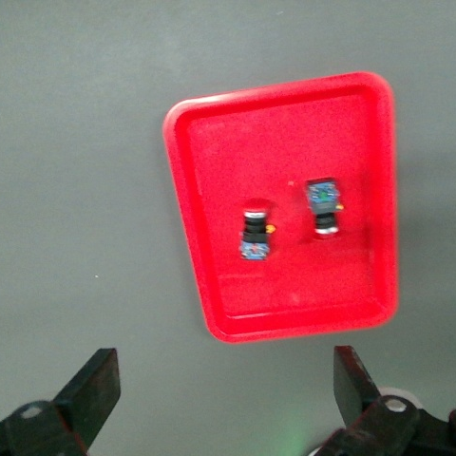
Question: In the direction the gripper is pointing, how far off is the red tray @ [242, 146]?
Answer: 0.306 m.

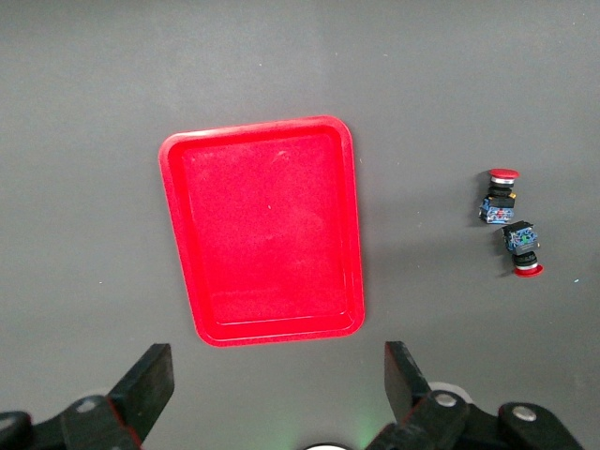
Question: In the direction the gripper is pointing, how far off is the red tray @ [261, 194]?
Answer: 0.375 m.

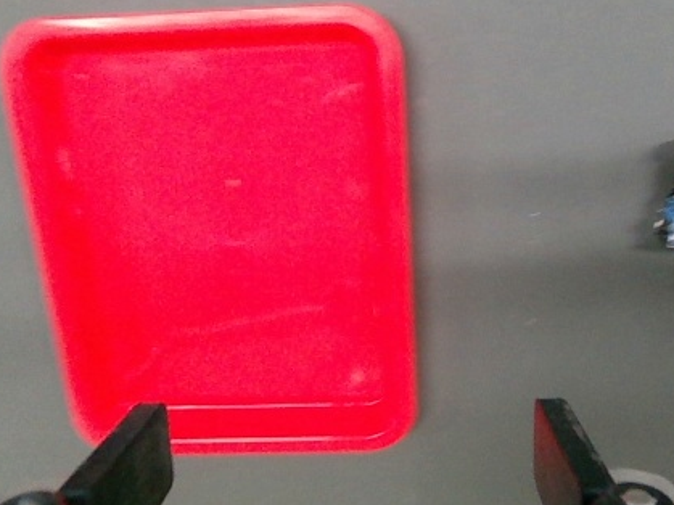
Question: In the direction the gripper is pointing, how far off is the red tray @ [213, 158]?
Answer: 0.291 m.

